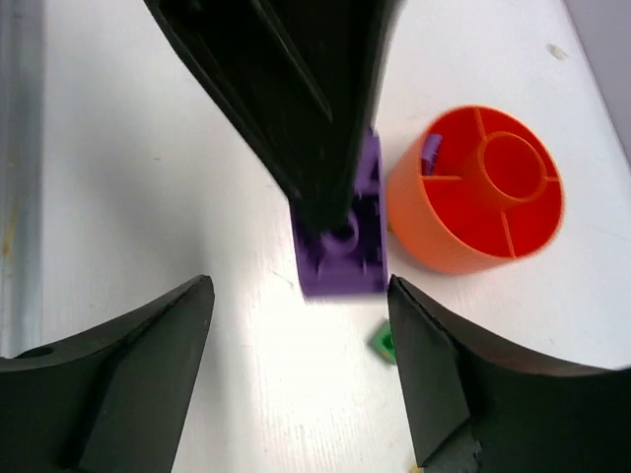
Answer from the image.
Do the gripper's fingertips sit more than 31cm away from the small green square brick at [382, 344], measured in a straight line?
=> no
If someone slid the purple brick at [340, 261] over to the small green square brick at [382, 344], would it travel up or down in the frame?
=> down
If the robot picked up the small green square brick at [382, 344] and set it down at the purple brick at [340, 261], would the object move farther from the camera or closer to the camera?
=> closer
